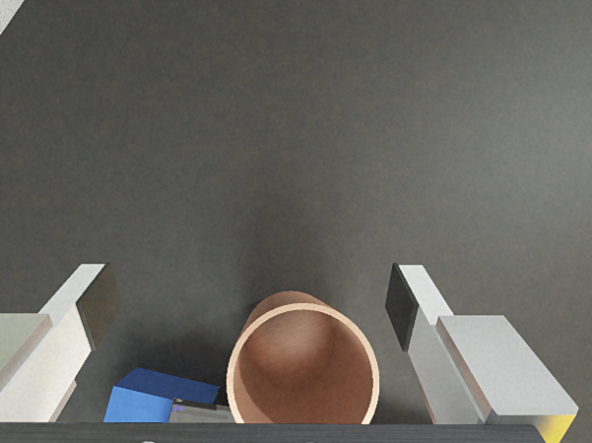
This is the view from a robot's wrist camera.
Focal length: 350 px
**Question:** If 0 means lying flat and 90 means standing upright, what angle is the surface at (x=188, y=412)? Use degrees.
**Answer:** 11

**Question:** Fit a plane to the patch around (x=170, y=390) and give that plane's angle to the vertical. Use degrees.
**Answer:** 0

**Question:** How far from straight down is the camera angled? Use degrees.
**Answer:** 8

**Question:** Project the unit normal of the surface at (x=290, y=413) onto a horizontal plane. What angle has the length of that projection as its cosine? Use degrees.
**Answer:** 1

